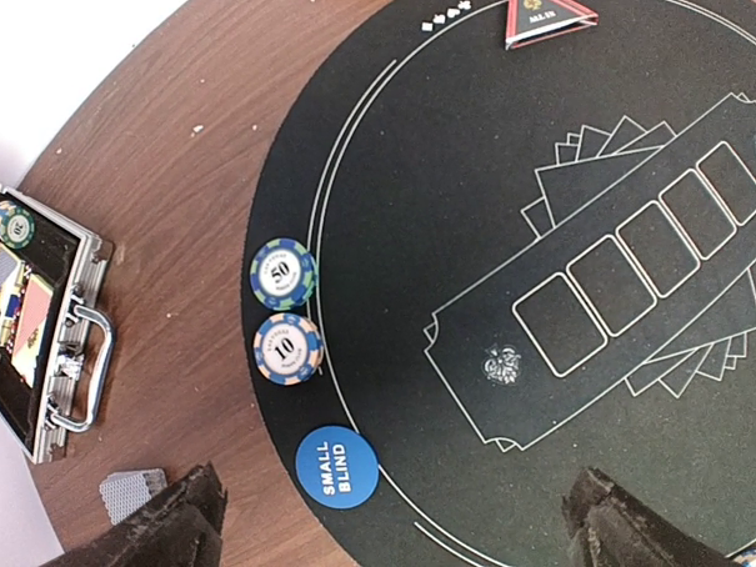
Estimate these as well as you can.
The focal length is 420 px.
Question: Would lining up on the green-and-blue striped poker chip at 283,274 mean heading right? (Y/N)
Answer: N

Question: How far in front of the tool tip does the green-and-blue striped poker chip at 283,274 sit along the gripper's pointing direction, ignoring sideways offset? No need to be exact.
Answer: 6 inches

